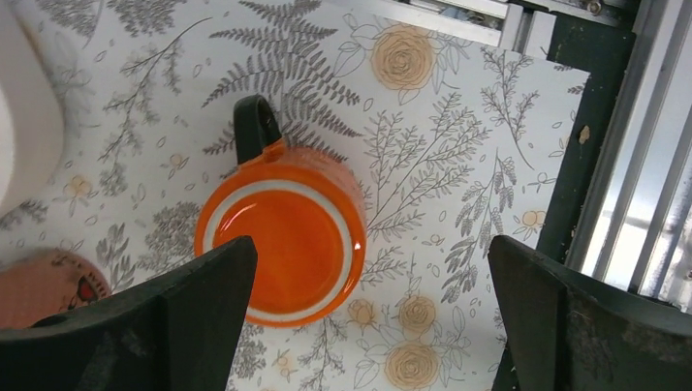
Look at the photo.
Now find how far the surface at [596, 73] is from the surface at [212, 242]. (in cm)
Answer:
About 27.1 centimeters
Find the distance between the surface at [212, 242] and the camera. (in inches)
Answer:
About 7.9 inches
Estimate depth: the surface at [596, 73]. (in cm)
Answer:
About 27.9 centimeters
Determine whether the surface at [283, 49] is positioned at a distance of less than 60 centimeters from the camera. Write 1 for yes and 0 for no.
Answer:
1
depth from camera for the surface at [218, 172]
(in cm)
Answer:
About 28.1 centimeters
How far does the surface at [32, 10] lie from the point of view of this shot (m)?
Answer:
About 0.265 meters
